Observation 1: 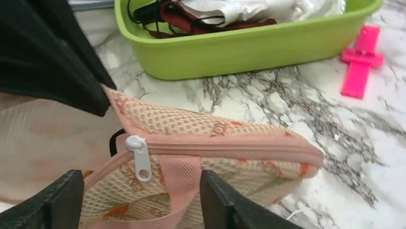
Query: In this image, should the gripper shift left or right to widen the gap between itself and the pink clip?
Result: left
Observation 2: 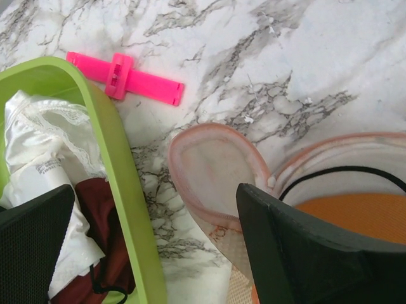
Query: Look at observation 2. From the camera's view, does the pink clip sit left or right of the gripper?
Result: left
